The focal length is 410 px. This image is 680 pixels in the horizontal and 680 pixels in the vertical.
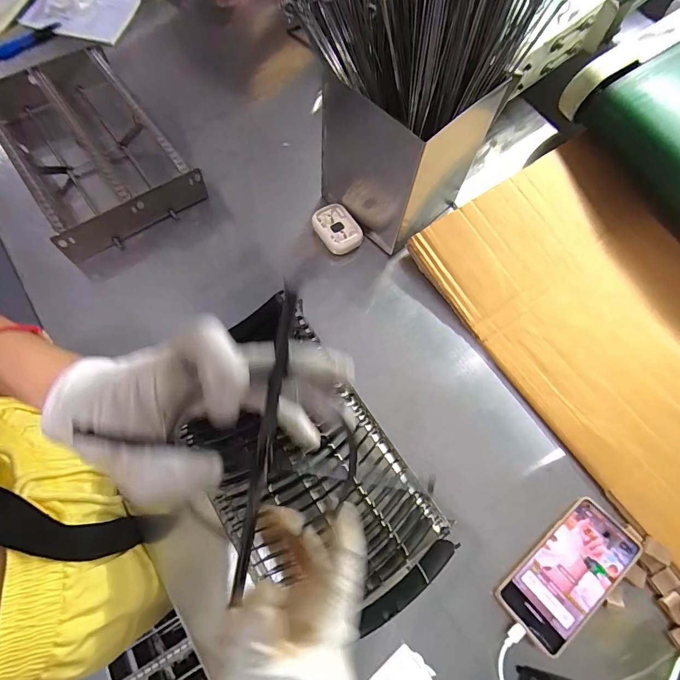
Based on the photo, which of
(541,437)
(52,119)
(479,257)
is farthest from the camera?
(52,119)

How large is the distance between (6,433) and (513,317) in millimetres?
579

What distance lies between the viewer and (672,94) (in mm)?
573

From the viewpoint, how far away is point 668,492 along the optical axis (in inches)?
19.28

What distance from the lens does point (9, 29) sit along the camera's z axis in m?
0.798

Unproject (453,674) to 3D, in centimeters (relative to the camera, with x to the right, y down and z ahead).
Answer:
(22.3, 65.8, 80.2)

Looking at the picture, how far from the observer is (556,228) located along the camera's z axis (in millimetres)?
601

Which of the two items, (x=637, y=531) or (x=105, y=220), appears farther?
(x=105, y=220)

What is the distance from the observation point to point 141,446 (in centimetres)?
17.8

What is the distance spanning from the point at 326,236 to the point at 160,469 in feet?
1.513

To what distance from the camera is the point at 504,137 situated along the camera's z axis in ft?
2.526

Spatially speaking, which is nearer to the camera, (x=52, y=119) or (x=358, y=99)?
(x=358, y=99)

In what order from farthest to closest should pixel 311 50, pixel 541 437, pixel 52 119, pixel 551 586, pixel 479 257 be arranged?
pixel 311 50 > pixel 52 119 > pixel 479 257 > pixel 541 437 > pixel 551 586

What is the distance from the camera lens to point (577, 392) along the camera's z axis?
0.527 metres

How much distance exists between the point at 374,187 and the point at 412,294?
0.163 metres

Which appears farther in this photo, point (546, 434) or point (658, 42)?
point (658, 42)

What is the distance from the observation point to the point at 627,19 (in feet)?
2.395

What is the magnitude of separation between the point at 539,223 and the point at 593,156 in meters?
0.144

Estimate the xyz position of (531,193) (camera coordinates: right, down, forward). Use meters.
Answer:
(0.283, -0.216, 0.602)

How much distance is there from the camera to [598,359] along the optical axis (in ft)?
1.795

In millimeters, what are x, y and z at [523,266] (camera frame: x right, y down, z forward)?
(260, -104, 578)

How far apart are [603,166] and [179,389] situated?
700 mm

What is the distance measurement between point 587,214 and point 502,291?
0.197m
